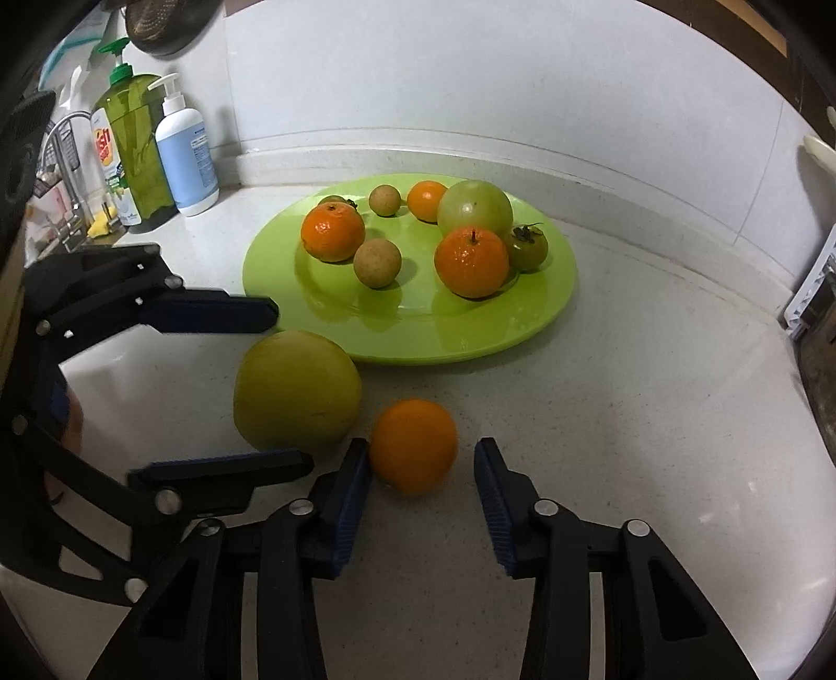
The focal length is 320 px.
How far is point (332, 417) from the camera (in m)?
0.103
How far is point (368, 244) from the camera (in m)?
0.172
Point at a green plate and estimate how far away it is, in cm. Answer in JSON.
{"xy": [554, 309], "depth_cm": 15.5}
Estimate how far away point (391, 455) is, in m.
0.099
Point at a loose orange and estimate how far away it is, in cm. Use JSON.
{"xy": [414, 445], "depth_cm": 9.9}
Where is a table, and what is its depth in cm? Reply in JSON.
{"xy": [653, 419], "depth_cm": 13.8}
